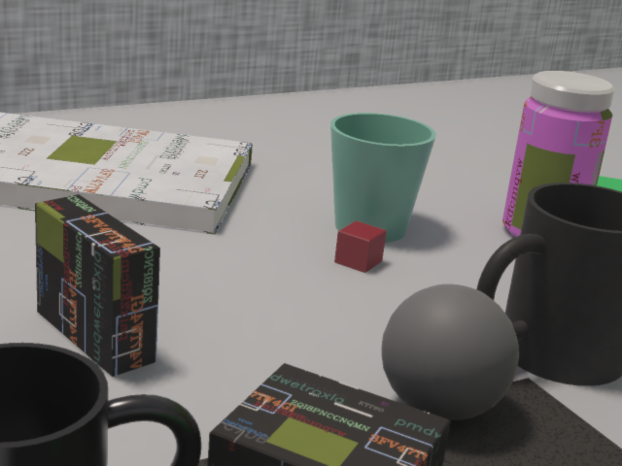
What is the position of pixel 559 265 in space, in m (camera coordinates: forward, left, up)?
(0.514, -0.129, -0.017)

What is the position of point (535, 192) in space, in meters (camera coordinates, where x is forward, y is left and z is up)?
(0.546, -0.124, 0.022)

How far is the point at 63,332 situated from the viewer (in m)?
0.529

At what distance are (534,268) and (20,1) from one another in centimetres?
53.3

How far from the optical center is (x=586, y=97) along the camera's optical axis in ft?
2.163

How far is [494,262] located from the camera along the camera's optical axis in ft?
1.660

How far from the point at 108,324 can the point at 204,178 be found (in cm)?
24.6

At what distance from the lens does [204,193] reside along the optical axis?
2.260 ft

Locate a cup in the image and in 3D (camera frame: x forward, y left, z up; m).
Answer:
(378, 169), at (0.656, -0.045, 0.043)

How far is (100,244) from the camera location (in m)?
0.483

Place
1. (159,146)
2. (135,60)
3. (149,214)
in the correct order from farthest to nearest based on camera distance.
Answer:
(135,60) → (159,146) → (149,214)

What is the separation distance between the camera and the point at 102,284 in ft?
1.589

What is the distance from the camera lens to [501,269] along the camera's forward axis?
1.659ft

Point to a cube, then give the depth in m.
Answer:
(360,247), 0.634 m

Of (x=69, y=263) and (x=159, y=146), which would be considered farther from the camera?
(x=159, y=146)

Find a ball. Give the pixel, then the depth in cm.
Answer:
[450, 351], 45.2 cm

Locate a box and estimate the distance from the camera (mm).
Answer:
[97,282], 488 mm

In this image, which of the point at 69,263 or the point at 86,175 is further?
the point at 86,175

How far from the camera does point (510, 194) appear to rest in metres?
0.711

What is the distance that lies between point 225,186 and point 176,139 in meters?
0.108

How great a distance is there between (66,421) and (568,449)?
0.241 metres
